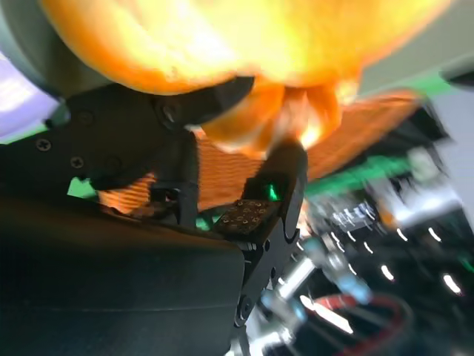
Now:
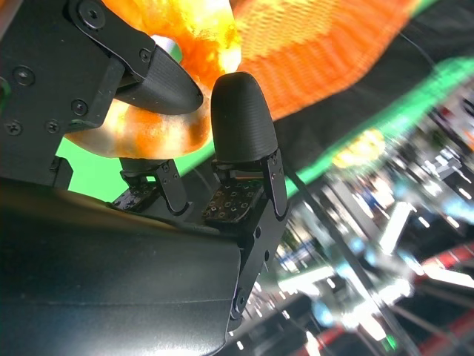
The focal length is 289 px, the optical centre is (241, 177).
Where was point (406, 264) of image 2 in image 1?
[295, 313]
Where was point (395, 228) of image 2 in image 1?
[295, 280]
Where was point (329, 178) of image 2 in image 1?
hidden
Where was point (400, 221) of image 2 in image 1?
[302, 274]
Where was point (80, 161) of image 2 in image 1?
out of view
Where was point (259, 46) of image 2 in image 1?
hidden
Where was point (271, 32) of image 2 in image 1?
hidden
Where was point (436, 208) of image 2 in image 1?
[333, 279]
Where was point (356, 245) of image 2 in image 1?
hidden
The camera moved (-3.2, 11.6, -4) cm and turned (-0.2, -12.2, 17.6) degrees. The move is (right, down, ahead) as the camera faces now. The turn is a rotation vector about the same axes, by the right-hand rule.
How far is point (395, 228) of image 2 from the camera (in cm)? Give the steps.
Same point in image 1: (295, 280)
Lens distortion: small
With the camera's turn undone = (295, 280) rotated by (0.2, 12.2, -17.6) degrees = (393, 254)
Shift in y = 254 - 228 = 26 px
Pixels from centre = 254 - 177 = 77 px
Depth = (focal length * move down - pixels from centre * move ahead) / shift = (289 * 11.6 - 77 * (-4)) / 26 = (3352.4 - (-308)) / 26 = 3660.4 / 26 = 140.8 cm
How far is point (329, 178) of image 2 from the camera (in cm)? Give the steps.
Same point in image 1: hidden, so can't triangulate
Depth ~ 107.8 cm
